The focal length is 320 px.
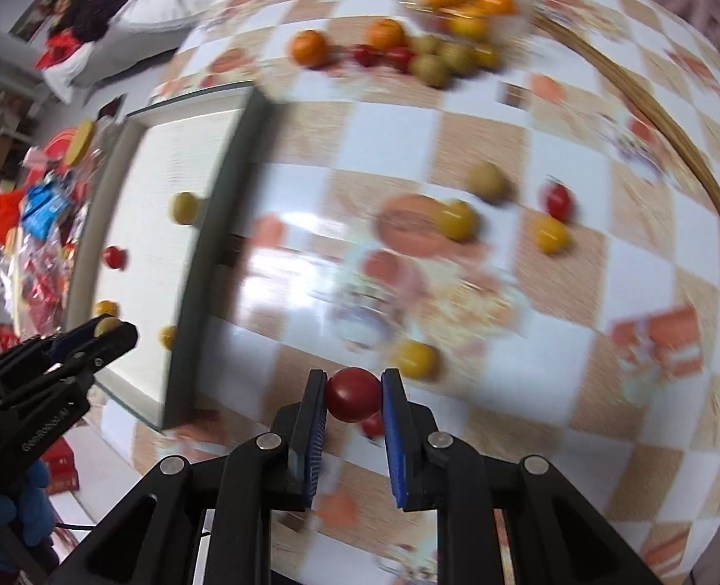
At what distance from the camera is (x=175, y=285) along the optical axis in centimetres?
23.9

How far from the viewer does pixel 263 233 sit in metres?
0.226

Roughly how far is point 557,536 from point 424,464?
3.9cm

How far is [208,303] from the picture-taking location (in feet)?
0.746

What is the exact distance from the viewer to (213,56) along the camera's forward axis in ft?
0.933

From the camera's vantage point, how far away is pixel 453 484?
0.060 metres

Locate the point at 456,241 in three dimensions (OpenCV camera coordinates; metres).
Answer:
(0.060, -0.032, 0.190)

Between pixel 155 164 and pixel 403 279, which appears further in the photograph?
pixel 155 164

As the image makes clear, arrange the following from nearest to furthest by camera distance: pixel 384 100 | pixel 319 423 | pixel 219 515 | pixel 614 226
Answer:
pixel 219 515
pixel 319 423
pixel 614 226
pixel 384 100

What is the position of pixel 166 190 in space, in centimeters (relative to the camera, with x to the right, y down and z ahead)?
(-18.6, -10.1, 25.8)

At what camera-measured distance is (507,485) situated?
0.065 m

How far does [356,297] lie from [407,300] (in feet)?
0.106

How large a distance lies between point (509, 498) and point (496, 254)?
0.148 metres

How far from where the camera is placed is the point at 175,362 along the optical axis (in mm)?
200

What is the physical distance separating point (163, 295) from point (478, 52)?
328 mm

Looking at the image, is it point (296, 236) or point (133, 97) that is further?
point (133, 97)

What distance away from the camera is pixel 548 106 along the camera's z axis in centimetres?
18.1

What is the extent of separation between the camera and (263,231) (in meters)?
0.226

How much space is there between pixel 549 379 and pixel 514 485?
12.4 centimetres

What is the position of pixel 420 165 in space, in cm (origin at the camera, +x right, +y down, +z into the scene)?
(4.1, -8.5, 20.1)

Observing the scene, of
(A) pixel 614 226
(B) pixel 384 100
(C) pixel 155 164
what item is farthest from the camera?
(C) pixel 155 164

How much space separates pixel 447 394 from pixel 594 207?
0.519 ft

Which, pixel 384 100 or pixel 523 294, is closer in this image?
pixel 523 294
